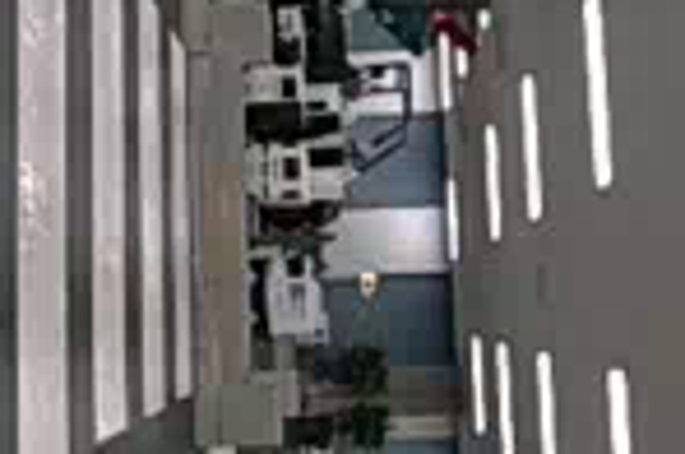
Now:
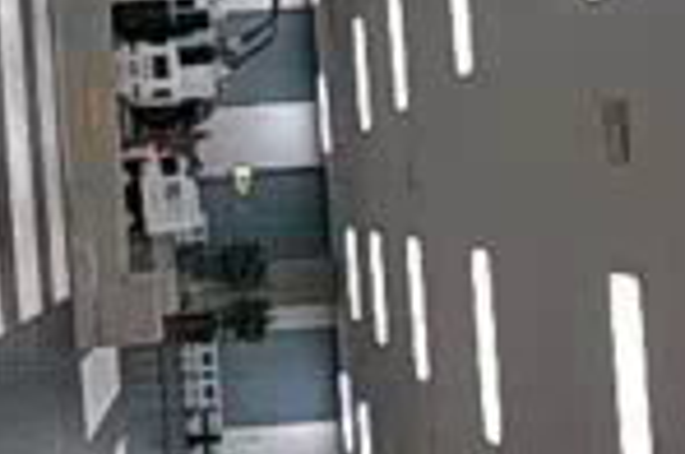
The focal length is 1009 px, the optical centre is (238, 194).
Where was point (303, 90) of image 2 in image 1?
[431, 196]
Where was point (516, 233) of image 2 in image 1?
[658, 355]
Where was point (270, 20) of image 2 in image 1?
[401, 125]
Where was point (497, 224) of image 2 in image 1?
[638, 344]
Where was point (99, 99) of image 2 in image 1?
[230, 198]
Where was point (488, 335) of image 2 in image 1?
out of view
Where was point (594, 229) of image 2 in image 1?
out of view
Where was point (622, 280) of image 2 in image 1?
out of view
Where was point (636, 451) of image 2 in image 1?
out of view
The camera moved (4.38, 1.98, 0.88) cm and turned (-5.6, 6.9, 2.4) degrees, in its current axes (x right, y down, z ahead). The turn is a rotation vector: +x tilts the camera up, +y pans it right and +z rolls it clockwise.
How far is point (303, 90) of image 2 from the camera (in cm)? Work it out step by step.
Match in image 1: (431, 196)
Lens distortion: small
Corrected for the turn = (431, 196) rotated by (5.6, -6.9, -2.4) degrees = (306, 92)
Parallax in x = 306 - 303 = 3 px, too small to triangulate
Depth: about 1237.8 cm
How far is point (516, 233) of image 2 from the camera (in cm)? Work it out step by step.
Match in image 1: (658, 355)
Lens distortion: small
Corrected for the turn = (658, 355) rotated by (5.6, -6.9, -2.4) degrees = (522, 236)
Parallax in x = 522 - 516 = 6 px, too small to triangulate
Depth: about 572.2 cm
